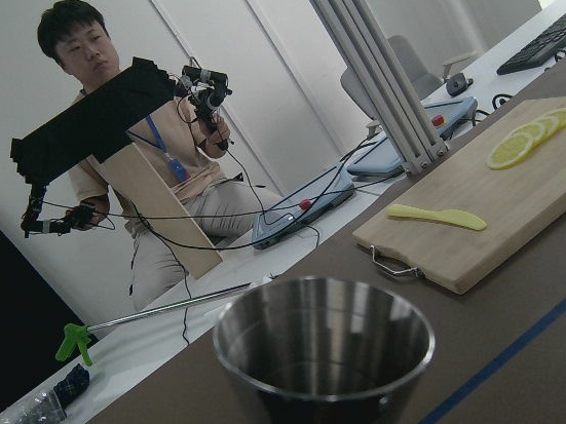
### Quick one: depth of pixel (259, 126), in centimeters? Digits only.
264.7

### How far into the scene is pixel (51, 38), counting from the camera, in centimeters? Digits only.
148.7

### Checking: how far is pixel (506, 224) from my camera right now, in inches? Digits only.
18.4

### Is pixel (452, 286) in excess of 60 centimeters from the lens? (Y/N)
N

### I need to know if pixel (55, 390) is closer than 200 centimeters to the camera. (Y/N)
Y

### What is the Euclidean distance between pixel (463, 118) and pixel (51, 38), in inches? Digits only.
48.8

